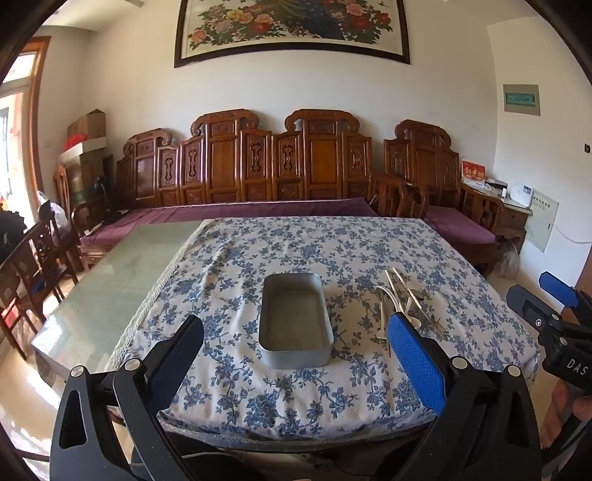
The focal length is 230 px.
### Depth ordering question: the flowered cloth at pixel <281, 244> in front of the surface at <218, 152> relative to the camera? Reply YES or NO.
YES.

### Along the viewing direction, how far away is the metal tray at pixel <293, 322>? I need it in cm.
Looks like 44.1cm.

### Along the viewing direction, how far away is the surface at <217, 325>? I need it in cm.
That's 43.0cm.

